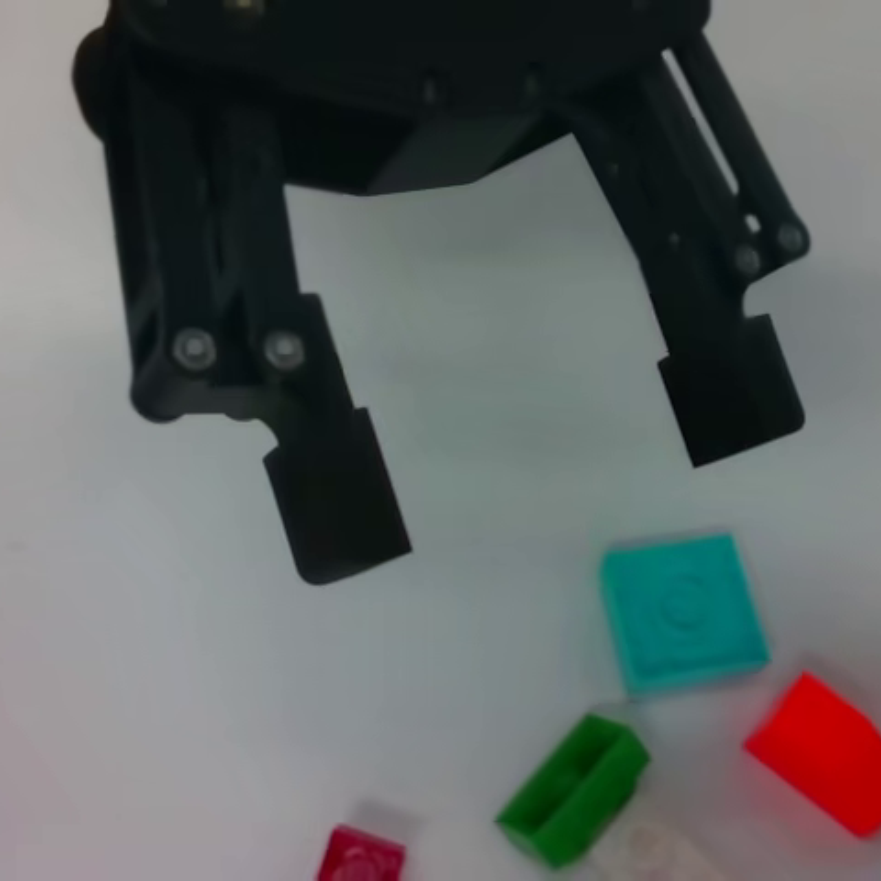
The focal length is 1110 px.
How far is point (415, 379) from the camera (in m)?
0.29
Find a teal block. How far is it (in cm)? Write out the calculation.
Position in the image: (681, 612)
Opposite edges: (664, 543), (700, 683)
Apparent span = sqrt((700 - 664)^2 + (683 - 543)^2) = 145 px
Real span: about 3.3 cm
Depth = focal length * real span / apparent span = 1110 * 3.3 / 145 = 25.3 cm
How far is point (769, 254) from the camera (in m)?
0.17
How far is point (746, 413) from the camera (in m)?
0.17
